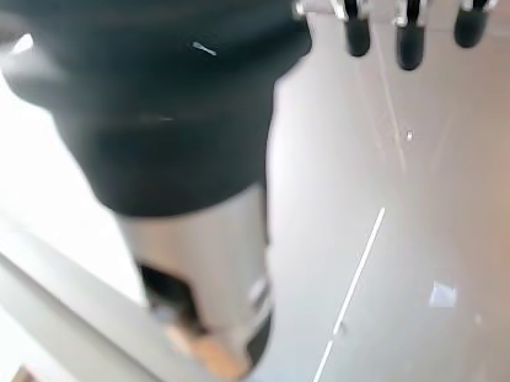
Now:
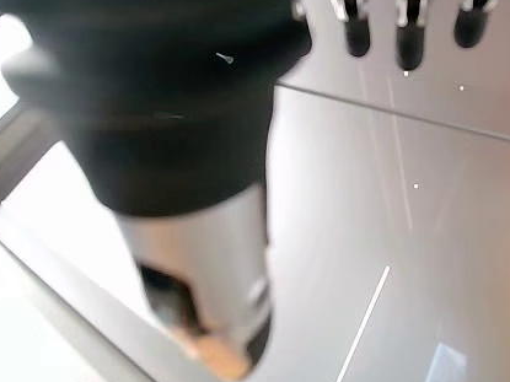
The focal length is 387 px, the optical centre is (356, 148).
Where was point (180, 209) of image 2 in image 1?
on the gripper
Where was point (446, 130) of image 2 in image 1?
hidden
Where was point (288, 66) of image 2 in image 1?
on the gripper
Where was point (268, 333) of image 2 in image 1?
on the gripper
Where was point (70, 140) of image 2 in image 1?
on the gripper
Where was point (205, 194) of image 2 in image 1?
on the gripper
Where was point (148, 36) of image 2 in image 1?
on the gripper
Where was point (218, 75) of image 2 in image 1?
on the gripper
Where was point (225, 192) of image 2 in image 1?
on the gripper
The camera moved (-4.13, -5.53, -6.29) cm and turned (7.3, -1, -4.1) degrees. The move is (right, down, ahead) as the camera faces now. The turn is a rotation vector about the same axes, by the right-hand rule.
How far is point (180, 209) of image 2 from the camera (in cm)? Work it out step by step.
In image 1: it moves with the camera, so can't triangulate
Depth by eye ≈ 7.3 cm
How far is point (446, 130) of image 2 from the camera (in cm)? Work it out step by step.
In image 1: hidden, so can't triangulate
Depth by eye ≈ 54.9 cm
